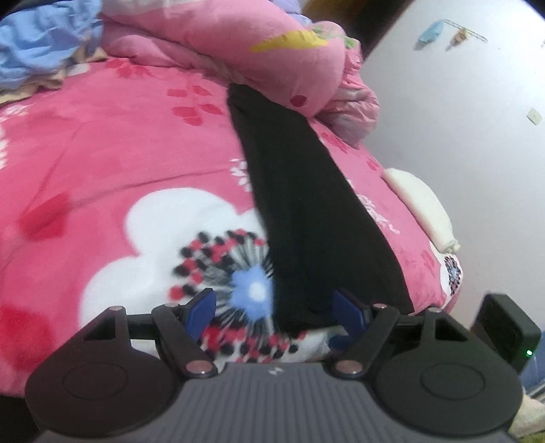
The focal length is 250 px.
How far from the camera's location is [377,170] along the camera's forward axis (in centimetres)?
74.8

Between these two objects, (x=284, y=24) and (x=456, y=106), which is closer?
(x=284, y=24)

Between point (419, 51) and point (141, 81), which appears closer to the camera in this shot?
point (141, 81)

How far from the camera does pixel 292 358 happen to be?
0.198m

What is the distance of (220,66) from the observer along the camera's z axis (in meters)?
0.526

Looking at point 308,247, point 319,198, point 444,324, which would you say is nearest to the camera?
point 444,324

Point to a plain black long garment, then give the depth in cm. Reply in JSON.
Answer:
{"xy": [307, 204], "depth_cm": 31.9}

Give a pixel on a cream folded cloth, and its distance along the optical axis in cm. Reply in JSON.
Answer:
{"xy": [422, 204], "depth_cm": 62.5}

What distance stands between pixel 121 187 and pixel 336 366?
21.2 cm

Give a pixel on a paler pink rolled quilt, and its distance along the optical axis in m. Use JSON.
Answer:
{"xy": [259, 37], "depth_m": 0.451}

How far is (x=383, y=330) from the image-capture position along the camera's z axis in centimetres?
8.1

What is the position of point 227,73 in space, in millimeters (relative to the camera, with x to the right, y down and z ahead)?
(-122, -421, 544)

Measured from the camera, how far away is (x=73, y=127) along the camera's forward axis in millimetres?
200

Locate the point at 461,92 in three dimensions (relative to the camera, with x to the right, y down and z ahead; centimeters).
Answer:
(116.5, -92.3, 109.0)

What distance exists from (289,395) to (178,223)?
176mm

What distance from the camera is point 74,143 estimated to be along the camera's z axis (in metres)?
0.187

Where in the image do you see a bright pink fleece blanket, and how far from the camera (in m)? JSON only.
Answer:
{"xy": [102, 143], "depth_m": 0.212}

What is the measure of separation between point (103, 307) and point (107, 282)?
18 millimetres

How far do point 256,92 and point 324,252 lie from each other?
18.93 inches

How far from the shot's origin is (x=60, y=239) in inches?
4.95

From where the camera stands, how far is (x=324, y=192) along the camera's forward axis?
1.202 feet
